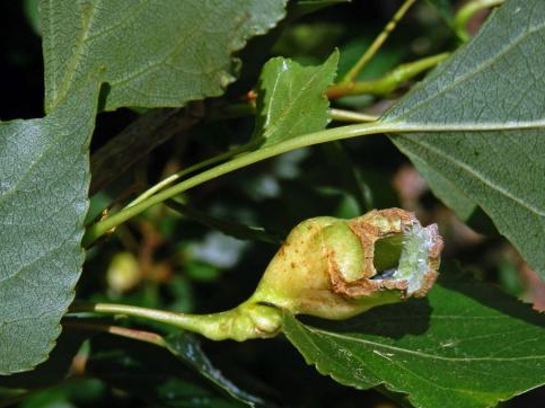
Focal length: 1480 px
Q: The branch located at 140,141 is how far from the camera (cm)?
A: The depth is 18.5 centimeters.
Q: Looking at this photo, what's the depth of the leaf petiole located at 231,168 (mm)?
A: That's 165 millimeters.
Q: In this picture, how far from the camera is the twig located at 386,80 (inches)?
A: Somewhere near 8.0 inches.
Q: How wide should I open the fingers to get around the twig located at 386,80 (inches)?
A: Somewhere near 0.1 inches.
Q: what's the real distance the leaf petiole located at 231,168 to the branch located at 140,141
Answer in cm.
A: Estimated: 2.4 centimeters.
